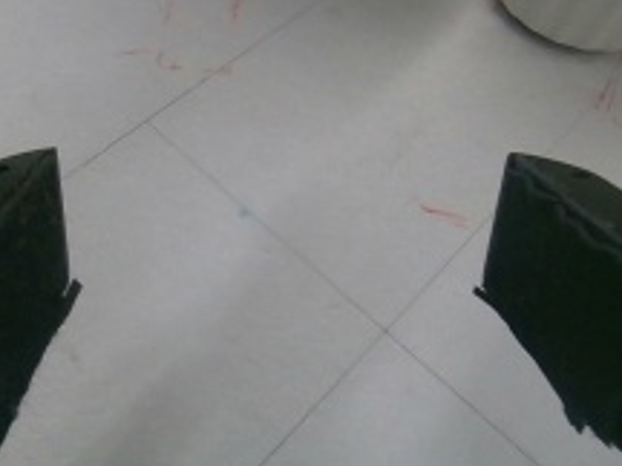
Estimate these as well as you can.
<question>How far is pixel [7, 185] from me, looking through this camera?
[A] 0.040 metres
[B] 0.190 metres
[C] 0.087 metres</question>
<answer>[C]</answer>
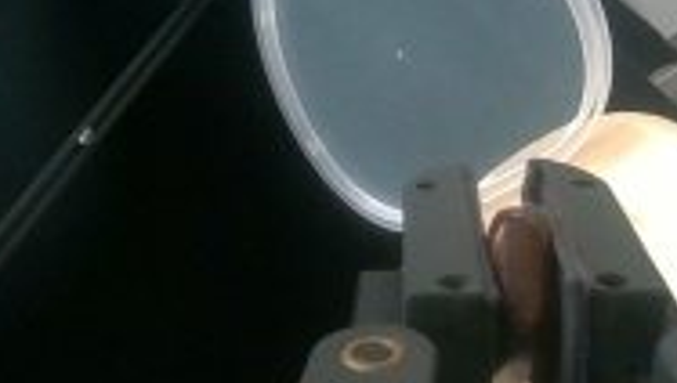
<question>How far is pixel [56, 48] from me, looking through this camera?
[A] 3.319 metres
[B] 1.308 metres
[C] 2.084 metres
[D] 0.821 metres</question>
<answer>[B]</answer>
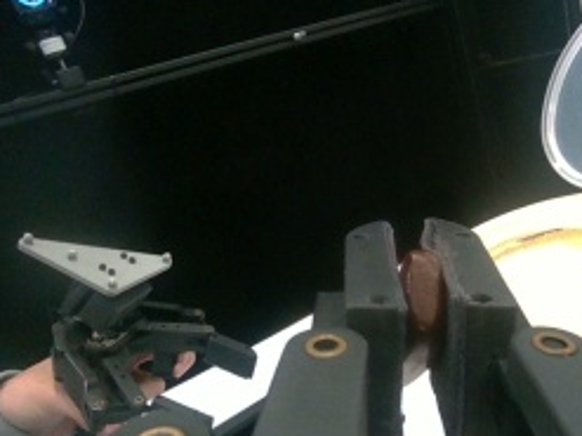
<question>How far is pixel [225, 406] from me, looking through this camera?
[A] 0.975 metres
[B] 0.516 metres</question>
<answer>[B]</answer>
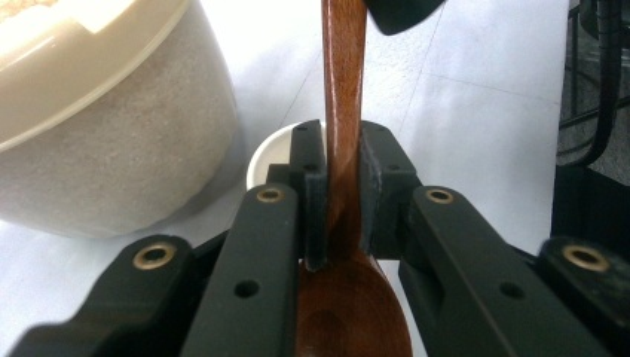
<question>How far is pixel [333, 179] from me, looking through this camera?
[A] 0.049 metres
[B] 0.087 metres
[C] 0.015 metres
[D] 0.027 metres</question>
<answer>[B]</answer>
